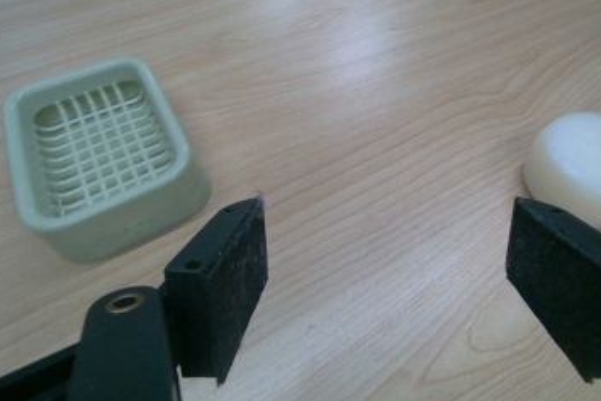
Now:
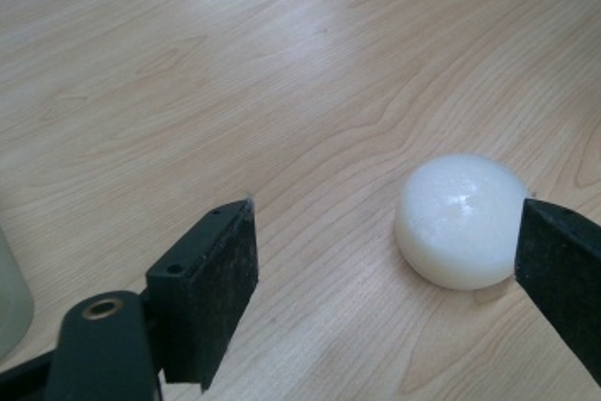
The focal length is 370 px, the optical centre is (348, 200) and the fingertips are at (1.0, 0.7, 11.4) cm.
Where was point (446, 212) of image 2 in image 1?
[584, 153]
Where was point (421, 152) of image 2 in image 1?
[541, 120]
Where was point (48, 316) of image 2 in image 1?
[223, 195]
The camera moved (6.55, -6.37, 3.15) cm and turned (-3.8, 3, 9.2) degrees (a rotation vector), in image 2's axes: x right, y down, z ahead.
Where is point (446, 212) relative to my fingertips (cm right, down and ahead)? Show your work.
In image 1: (584, 153)
Lens distortion: small
Without the rotation = (584, 153) rotated by (3.8, -3, -9.2) degrees = (549, 95)
Disparity in y = 95 - 212 = -117 px
Pixels from centre = 95 - 200 = -105 px
Depth = (focal length * move down - pixels from centre * move ahead) / disparity = (370 * (-6.37) - (-105) * 3.15) / (-117) = (-2356.9 - (-330.75)) / (-117) = -2026.15 / (-117) = 17.3 cm
Right of the camera = (x - centre x) * depth / focal length = (446 - 348) * 17.3 / 370 = 4.6 cm
Down from the camera = (y - centre y) * depth / focal length = (212 - 200) * 17.3 / 370 = 0.6 cm
Offset = (right, down, depth) - fingertips = (4.6, 0.6, 17.3) - (1.0, 0.7, 11.4) = (3.6, -0.1, 5.9) cm
Between the fingers? no
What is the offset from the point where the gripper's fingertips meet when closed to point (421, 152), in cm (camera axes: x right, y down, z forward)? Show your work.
In image 1: (541, 120)
Lens distortion: small
Without the rotation = (541, 120) rotated by (3.8, -3, -9.2) degrees = (504, 68)
Disparity in y = 68 - 152 = -84 px
Pixels from centre = 68 - 200 = -132 px
Depth = (focal length * move down - pixels from centre * move ahead) / disparity = (370 * (-6.37) - (-132) * 3.15) / (-84) = (-2356.9 - (-415.8)) / (-84) = -1941.1 / (-84) = 23.1 cm
Right of the camera = (x - centre x) * depth / focal length = (421 - 348) * 23.1 / 370 = 4.6 cm
Down from the camera = (y - centre y) * depth / focal length = (152 - 200) * 23.1 / 370 = -3.0 cm
Offset = (right, down, depth) - fingertips = (4.6, -3.0, 23.1) - (1.0, 0.7, 11.4) = (3.6, -3.7, 11.7) cm
Between the fingers? no
